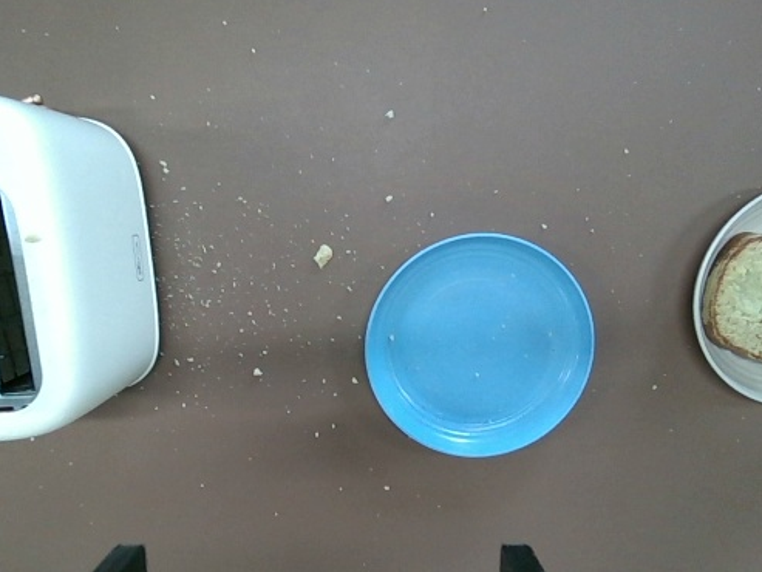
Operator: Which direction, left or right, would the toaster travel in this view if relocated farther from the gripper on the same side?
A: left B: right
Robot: A
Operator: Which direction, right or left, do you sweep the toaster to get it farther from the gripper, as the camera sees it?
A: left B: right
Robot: A
